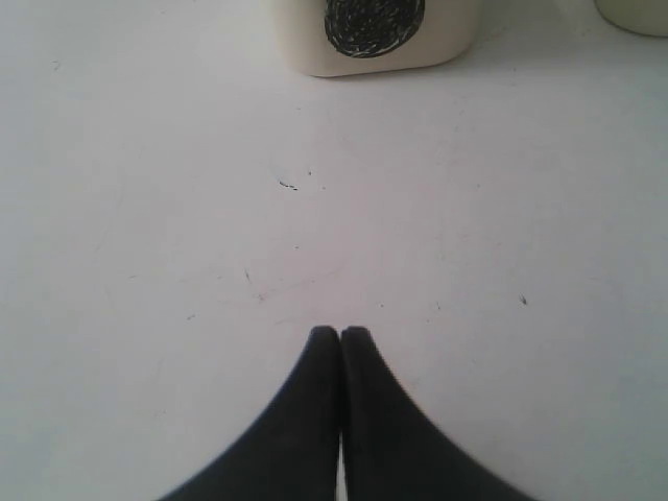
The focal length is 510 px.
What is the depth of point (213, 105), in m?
0.361
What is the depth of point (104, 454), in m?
0.206
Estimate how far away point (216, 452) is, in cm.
20.4
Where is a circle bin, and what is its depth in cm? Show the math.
Location: (376, 43)
Edges: (278, 38), (473, 38)
Apparent span = 473 − 278 = 195 px
True span ≈ 13.6 cm
Depth = focal length × true span ÷ apparent span = 510 × 13.6 ÷ 195 = 35.6 cm
